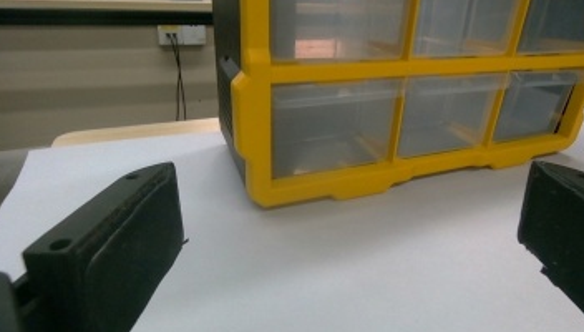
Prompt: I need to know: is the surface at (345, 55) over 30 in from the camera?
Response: No.

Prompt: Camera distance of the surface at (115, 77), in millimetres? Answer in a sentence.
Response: The surface at (115, 77) lies at roughly 1177 mm from the camera.

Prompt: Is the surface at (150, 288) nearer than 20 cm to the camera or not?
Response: Yes.

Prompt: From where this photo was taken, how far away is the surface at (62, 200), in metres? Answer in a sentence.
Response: The distance between the lens and the surface at (62, 200) is 0.309 m.

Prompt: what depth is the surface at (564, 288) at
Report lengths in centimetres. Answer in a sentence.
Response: The surface at (564, 288) has a depth from the camera of 7.6 cm.

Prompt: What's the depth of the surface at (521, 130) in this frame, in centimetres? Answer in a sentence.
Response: The depth of the surface at (521, 130) is 38.4 cm.

